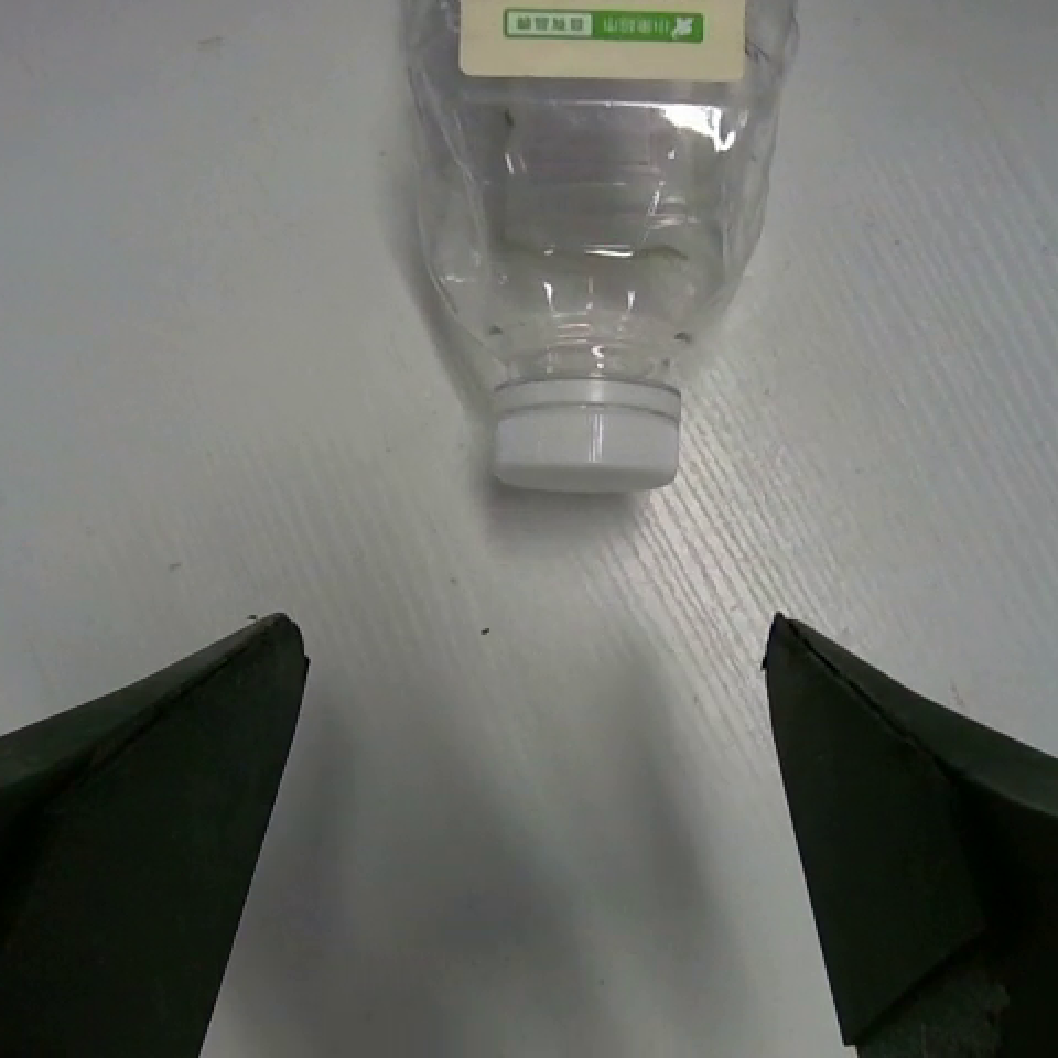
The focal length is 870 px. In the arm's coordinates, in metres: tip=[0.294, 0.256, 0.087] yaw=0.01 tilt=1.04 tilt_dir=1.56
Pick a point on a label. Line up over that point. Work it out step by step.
Label: at (532, 38)
Spot straight below the gripper: (536, 648)
Offset right in the image ≈ -0.001 m
Offset up in the image ≈ 0.105 m
Image right, in the arm's axes = (cos(yaw), sin(yaw)) = (cos(0.01), sin(0.01)) = (1.000, 0.010)
Image up, in the arm's axes = (-sin(yaw), cos(yaw)) = (-0.010, 1.000)
Move = offset right × image right + offset up × image up = -0.001 × (1.000, 0.010) + 0.105 × (-0.010, 1.000) = (-0.002, 0.105) m
Goal = tip + move = (0.294, 0.256) + (-0.002, 0.105) = (0.292, 0.361) m
Length of the move = √((-0.002)² + 0.105²) = 0.105 m
Lined up before the move (within 0.02 m)? 0.105 ≥ 0.02, so no
